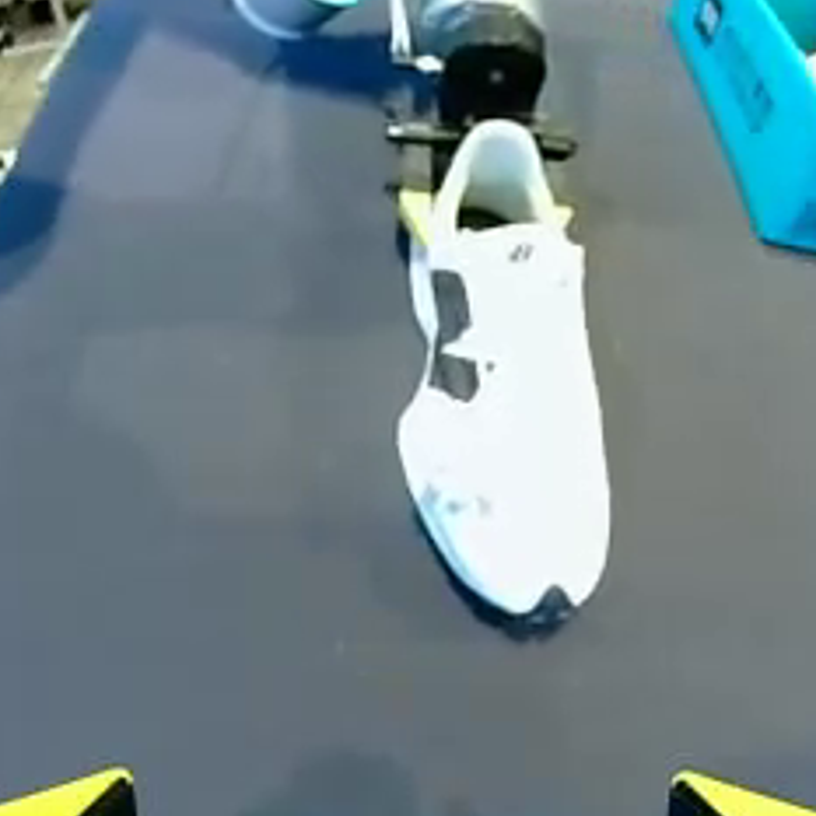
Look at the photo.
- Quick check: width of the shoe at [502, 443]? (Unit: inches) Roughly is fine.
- Something like 4 inches.
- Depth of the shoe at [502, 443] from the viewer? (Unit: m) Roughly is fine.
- Close to 0.38 metres.
